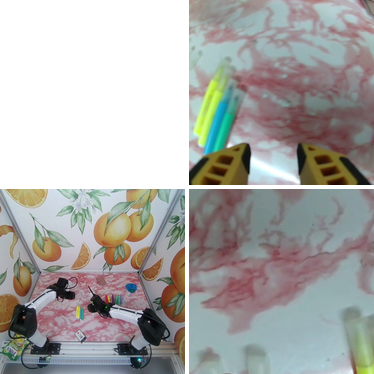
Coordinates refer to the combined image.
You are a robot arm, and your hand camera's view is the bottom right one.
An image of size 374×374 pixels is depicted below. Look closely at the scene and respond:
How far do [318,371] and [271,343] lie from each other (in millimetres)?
42

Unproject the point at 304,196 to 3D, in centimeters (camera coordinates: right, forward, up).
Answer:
(1.5, 18.1, 5.7)

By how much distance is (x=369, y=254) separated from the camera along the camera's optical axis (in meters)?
0.191

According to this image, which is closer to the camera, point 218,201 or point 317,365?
point 218,201

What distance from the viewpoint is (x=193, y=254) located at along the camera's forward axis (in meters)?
0.176

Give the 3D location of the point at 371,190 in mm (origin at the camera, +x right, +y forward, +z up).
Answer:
(65, 186, 66)

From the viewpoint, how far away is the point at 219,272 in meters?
0.180

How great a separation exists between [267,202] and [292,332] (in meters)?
0.090

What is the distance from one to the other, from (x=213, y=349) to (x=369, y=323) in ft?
0.371

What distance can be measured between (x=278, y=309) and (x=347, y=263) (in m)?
0.057

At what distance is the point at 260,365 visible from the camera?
19.1 cm

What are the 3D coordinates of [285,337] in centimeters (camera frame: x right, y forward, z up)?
(0.2, 19.1, -3.9)

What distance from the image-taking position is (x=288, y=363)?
0.193 metres

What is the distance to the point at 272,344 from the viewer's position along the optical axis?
0.190 meters

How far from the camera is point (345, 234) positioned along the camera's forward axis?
0.615 ft

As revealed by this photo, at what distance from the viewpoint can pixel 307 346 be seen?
0.193m

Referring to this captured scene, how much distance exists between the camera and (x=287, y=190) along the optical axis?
0.587 ft

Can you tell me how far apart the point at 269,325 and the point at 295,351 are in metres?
0.028

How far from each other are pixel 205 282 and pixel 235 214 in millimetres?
49
